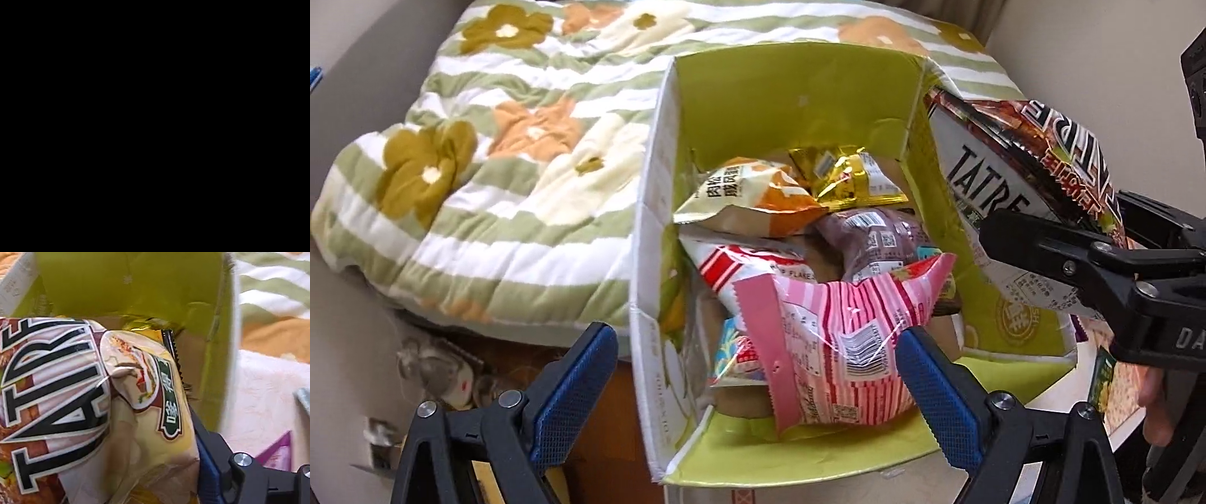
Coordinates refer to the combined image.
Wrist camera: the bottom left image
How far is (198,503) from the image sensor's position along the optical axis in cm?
9.4

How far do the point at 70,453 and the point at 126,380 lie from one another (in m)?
0.03

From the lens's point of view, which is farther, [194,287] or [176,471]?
[194,287]

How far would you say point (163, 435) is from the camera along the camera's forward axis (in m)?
0.08

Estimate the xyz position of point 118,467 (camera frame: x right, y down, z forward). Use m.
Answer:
(-0.011, 0.031, 0.085)

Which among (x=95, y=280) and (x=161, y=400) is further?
(x=95, y=280)

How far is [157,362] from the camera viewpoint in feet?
0.30

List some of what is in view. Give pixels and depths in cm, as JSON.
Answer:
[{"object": "carton", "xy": [130, 263], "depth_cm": 27.3}, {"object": "large TATRE chips bag", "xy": [71, 414], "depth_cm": 6.8}]

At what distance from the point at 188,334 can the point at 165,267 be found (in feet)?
0.28

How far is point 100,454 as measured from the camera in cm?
7.7

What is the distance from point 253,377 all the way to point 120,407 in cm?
26.1

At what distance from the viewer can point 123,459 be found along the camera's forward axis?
84 mm

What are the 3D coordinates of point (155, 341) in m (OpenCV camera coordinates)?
(0.000, -0.014, 0.101)

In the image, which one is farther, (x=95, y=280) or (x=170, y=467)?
(x=95, y=280)

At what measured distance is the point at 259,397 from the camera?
29.2cm

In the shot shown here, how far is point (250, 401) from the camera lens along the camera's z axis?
0.947ft

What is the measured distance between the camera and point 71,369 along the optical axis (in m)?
0.07

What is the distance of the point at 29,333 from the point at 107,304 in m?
0.25
